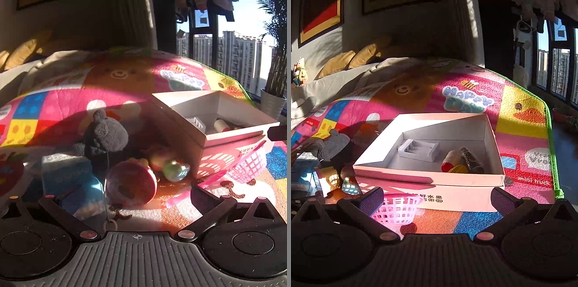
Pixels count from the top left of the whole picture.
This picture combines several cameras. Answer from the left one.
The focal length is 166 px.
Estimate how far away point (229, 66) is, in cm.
218.2
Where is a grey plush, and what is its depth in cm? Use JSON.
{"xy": [103, 135], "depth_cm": 20.3}
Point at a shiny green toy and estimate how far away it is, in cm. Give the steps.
Position in the image: (174, 170)
Edges: (162, 166), (186, 175)
Span in the image = √((186 − 162)² + (175 − 166)²) = 26 px
Real span ≈ 3.3 cm
Depth = focal length × real span / span in the image = 166 × 3.3 / 26 = 21.1 cm
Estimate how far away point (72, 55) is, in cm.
76.7
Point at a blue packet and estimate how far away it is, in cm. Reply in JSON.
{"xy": [68, 175], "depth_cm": 16.8}
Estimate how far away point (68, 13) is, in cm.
85.2
